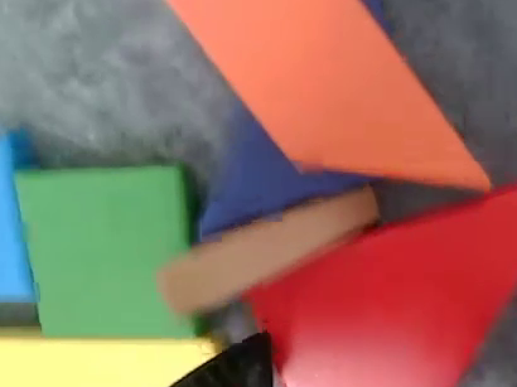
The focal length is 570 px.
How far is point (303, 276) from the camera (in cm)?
11.5
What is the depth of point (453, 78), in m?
0.11
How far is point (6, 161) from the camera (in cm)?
11.9
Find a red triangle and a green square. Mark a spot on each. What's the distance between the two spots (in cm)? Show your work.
Red triangle: pixel (376, 325), depth ≈ 11.4 cm
Green square: pixel (105, 227), depth ≈ 11.8 cm
Gap across the image ≈ 5.9 cm
Depth gap = 11.8 - 11.4 = 0.4 cm
Straight-line distance = √(gap across the image² + depth gap²) = √(5.9² + 0.4²) = 5.9 cm
